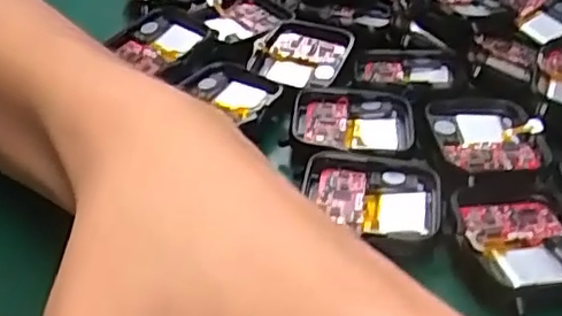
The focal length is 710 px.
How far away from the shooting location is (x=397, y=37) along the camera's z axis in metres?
0.30

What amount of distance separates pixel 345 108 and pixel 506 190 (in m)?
0.07

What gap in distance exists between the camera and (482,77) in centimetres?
27.6

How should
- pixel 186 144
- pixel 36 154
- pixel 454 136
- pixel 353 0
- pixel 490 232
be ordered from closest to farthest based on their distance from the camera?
pixel 186 144, pixel 36 154, pixel 490 232, pixel 454 136, pixel 353 0

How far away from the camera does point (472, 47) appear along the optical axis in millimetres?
289

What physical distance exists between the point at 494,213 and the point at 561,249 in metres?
0.02

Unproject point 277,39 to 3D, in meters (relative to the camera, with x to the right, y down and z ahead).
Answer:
(-0.001, -0.050, 0.299)

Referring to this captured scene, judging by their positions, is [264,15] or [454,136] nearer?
[454,136]

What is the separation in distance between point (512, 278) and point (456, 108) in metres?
0.08

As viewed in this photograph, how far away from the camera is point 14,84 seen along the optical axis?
190 millimetres

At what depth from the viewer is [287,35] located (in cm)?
30.0

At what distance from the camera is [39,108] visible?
18.2cm

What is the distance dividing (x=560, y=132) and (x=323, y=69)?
0.09m

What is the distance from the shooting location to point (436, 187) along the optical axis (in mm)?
227

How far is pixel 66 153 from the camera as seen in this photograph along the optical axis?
16.7cm

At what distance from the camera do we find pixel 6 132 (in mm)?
197

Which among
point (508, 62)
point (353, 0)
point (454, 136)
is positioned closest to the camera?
point (454, 136)

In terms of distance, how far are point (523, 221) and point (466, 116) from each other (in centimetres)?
5.5

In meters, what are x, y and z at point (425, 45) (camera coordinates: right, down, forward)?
(0.060, -0.047, 0.296)

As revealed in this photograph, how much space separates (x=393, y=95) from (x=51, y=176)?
0.13 m

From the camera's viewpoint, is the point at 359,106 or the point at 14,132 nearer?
the point at 14,132

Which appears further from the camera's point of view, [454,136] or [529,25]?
[529,25]

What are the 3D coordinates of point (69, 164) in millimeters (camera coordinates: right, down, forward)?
(-50, 2, 165)
